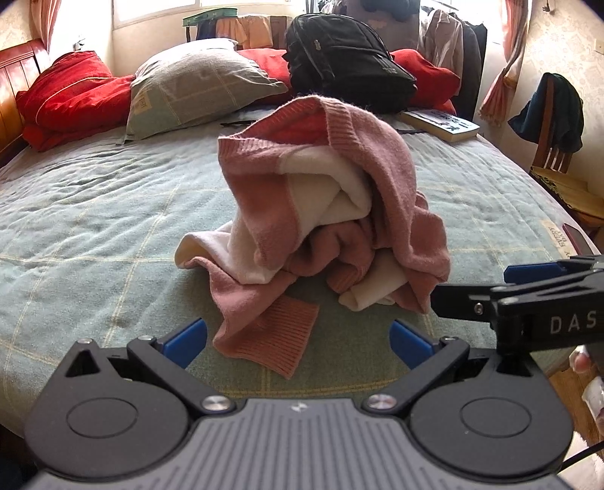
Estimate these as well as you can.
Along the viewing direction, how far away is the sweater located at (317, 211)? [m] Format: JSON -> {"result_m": 0.227}
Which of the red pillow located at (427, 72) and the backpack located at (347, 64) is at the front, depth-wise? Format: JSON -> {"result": "backpack"}
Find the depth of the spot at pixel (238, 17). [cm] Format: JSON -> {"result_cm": 129.6}
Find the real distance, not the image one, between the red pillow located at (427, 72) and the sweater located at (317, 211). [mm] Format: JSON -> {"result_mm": 959}
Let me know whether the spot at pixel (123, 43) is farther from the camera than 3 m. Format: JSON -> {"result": false}
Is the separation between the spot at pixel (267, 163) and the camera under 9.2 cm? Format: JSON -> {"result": false}
